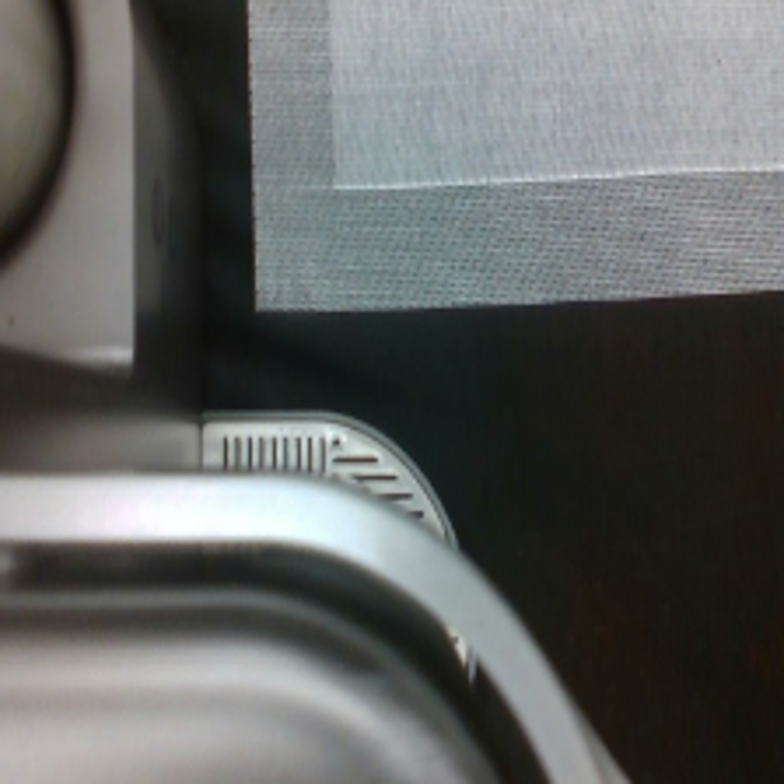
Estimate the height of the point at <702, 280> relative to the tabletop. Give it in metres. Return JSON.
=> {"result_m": 0.000}
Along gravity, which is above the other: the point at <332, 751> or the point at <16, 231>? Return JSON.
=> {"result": "point at <332, 751>"}
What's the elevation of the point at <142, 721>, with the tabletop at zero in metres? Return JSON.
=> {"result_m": 0.302}
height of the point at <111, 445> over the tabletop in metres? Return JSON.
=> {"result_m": 0.157}
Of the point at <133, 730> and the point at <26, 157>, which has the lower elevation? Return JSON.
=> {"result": "point at <26, 157>"}
